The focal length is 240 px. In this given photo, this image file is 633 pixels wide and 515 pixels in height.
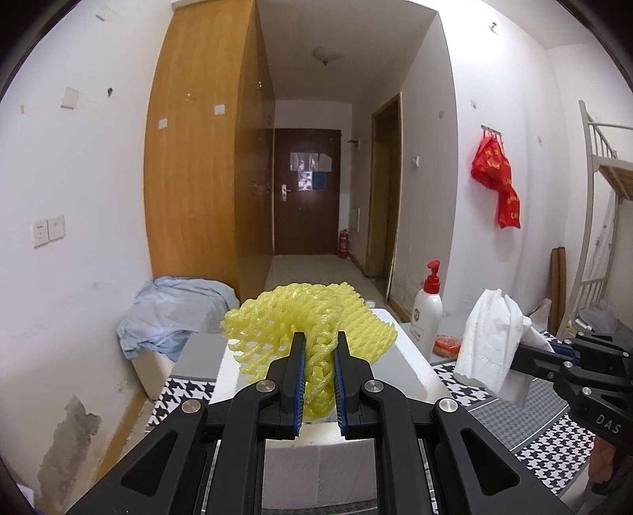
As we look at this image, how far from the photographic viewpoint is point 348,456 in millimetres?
126

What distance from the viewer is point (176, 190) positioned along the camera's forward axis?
1.147m

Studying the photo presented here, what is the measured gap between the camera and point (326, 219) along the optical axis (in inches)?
150.72

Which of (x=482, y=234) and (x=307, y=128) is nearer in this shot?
(x=482, y=234)

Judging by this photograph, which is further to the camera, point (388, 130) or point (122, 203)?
point (388, 130)

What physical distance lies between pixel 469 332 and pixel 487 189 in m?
1.571

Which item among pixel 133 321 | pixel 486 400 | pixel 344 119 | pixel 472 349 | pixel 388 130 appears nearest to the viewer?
pixel 472 349

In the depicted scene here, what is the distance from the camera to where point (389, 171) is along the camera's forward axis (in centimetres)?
252.4

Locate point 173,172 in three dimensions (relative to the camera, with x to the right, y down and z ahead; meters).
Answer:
(-0.813, -0.574, 1.110)

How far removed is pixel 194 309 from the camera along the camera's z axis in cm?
105.8

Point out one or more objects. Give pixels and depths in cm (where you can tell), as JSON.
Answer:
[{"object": "white foam box", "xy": [400, 357], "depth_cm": 20.7}, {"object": "yellow foam net", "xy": [309, 321]}]

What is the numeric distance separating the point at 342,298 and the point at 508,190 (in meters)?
1.624

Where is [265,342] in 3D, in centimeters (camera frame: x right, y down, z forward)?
(-3.0, 3.9, 13.2)

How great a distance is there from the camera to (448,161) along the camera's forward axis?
1244 mm

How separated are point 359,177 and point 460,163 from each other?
2.142 m

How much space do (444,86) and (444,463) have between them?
1.821 meters

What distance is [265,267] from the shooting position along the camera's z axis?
107.65 inches

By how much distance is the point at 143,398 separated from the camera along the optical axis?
0.984 metres
